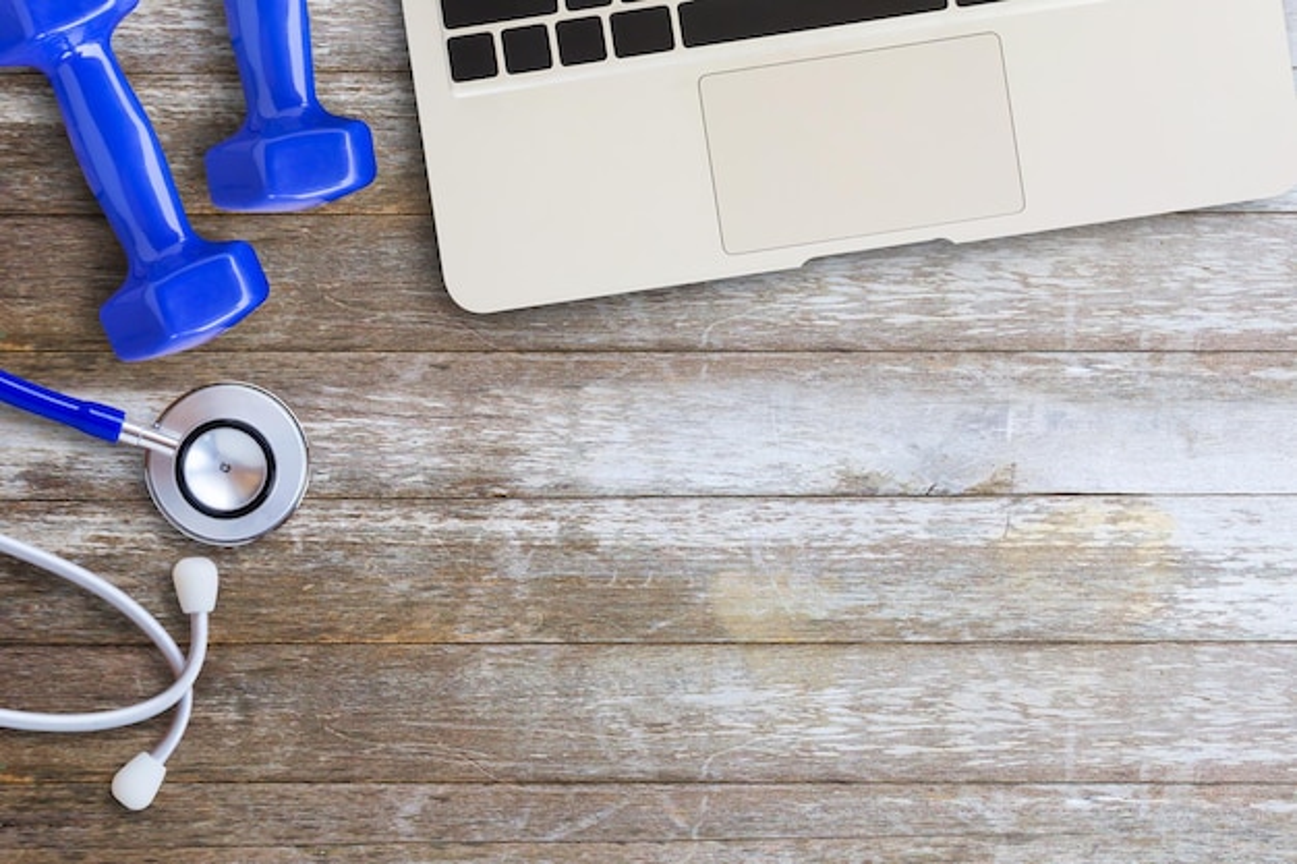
Compared to 0.55 inches, is the dumbbell handle at pixel 119,152 wider?
A) No
B) Yes

B

Work out how far the stethoscope chest piece at pixel 228,465 is from the dumbbell handle at pixel 119,152.
A) 9.5 inches
B) 6.5 inches
C) 4.5 inches
D) 3.1 inches

C

What does the dumbbell handle at pixel 119,152 measure lengthwise?
A) 1.7 inches
B) 1.0 inches
C) 2.9 inches

C

1 inch of clearance, enough for the stethoscope chest piece?
A) No
B) Yes

A

How far does the camera sit from the dumbbell handle at pixel 119,152?
A) 119.4 inches
B) 57.8 inches
C) 28.0 inches

C

